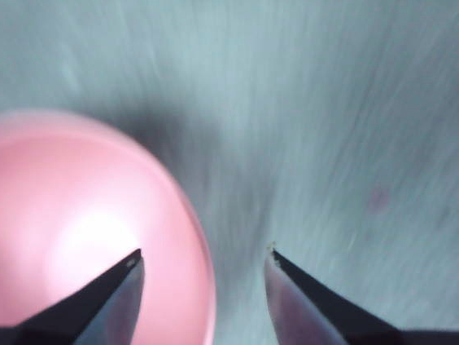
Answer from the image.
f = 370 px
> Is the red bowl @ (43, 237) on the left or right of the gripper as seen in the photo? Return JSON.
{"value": "left"}
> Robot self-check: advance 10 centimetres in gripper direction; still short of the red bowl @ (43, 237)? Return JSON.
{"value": false}
